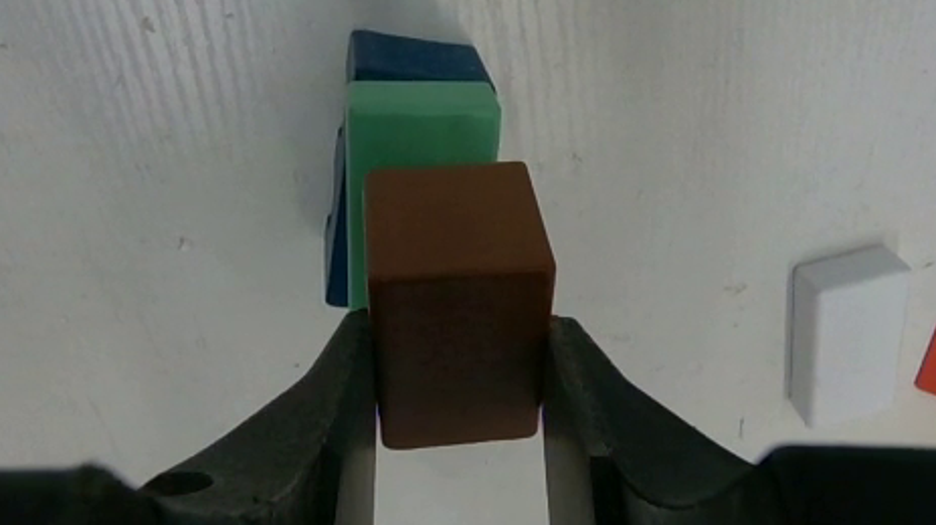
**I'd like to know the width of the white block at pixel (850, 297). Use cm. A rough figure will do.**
3 centimetres

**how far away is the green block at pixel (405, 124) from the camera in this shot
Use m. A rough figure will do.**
0.15 metres

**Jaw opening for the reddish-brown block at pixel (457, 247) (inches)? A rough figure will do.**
1 inch

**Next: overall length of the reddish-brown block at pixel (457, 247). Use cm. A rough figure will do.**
5 centimetres

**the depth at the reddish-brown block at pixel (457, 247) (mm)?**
127 millimetres

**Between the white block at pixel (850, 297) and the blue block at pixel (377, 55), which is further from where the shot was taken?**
the white block

